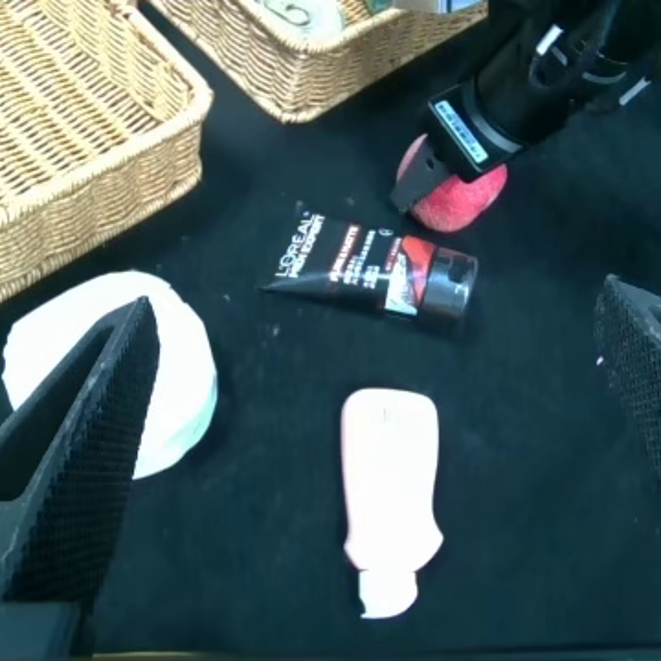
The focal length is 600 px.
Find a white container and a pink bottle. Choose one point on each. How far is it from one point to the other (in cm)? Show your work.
White container: at (182, 377), depth ≈ 29.8 cm
Pink bottle: at (388, 481), depth ≈ 30.7 cm
Difference across the image ≈ 11.8 cm
Depth difference = 30.7 − 29.8 = 0.9 cm
Straight-line distance = √(difference across the image² + depth difference²) = √(11.8² + 0.9²) = 11.8 cm
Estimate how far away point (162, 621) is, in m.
0.28
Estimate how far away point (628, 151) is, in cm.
52.4
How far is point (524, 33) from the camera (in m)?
0.30
